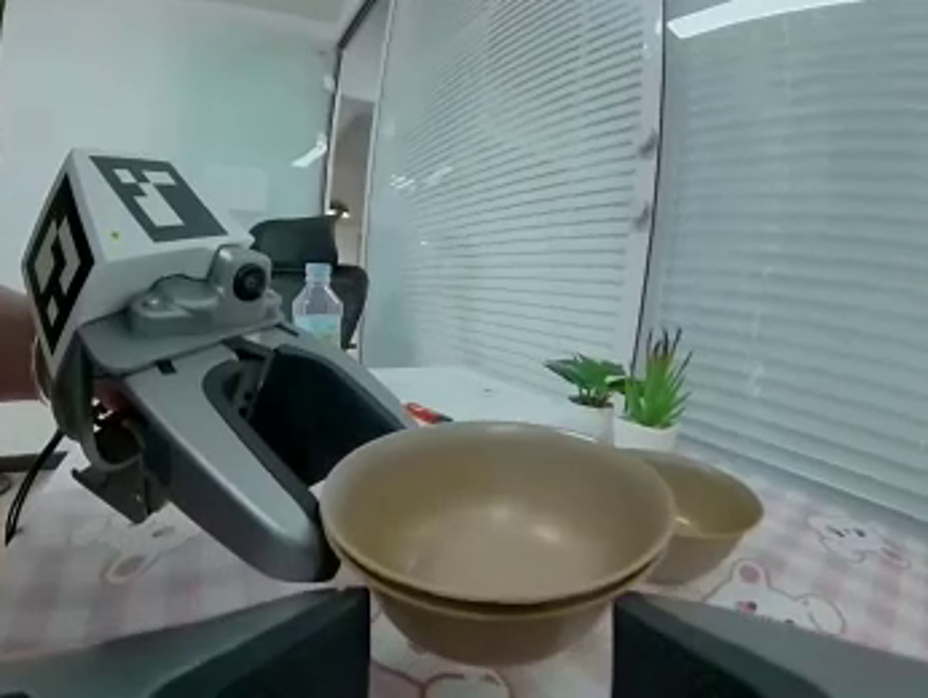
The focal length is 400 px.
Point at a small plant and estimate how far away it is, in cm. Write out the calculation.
Location: (655, 395)
Edge pixels: (653, 425), (659, 334)
Span in pixels = √((659 - 653)² + (425 - 334)²) = 91 px
Physical span ≈ 8.6 cm
Distance = focal length × physical span / span in pixels = 400 × 8.6 / 91 = 37.8 cm
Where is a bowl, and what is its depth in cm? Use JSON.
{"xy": [720, 511], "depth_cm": 24.6}
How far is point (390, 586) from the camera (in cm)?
8.9
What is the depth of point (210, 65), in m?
1.40
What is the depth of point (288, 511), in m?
0.11
